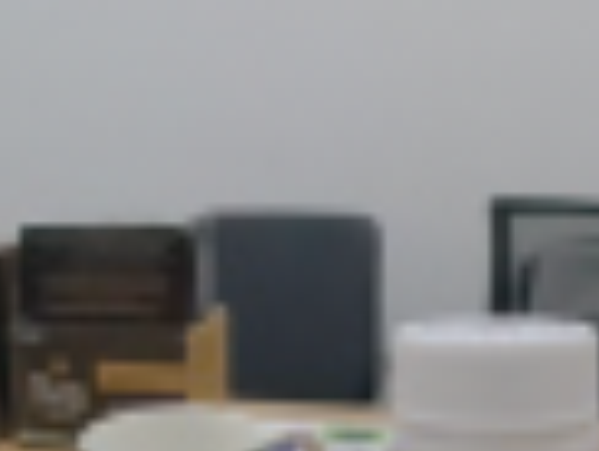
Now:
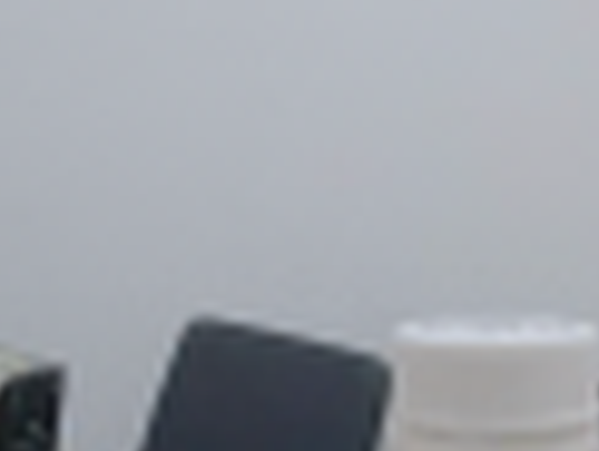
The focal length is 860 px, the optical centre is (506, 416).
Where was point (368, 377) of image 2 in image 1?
[358, 233]
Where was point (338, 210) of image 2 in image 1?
[301, 97]
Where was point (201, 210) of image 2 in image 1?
[178, 121]
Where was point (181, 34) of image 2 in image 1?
out of view
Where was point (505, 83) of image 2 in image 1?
out of view
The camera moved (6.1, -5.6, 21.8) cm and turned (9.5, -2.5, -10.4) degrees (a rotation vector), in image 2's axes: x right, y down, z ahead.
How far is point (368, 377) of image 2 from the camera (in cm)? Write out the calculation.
In image 1: (358, 233)
Lens distortion: small
Corrected for the turn = (358, 233) rotated by (-9.5, 2.5, 10.4) degrees = (421, 359)
Disparity in x = 421 − 368 = 53 px
Pixels from centre = 421 − 506 = -85 px
Depth = (focal length × move right − pixels from centre × move ahead) / disparity = (860 × 6.1 − (-85) × 21.8) / 53 = (5246 − (-1853)) / 53 = 7099 / 53 = 133.9 cm
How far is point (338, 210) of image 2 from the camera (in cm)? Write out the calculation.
In image 1: (301, 97)
Lens distortion: too large to triangulate
Depth ≈ 148.2 cm
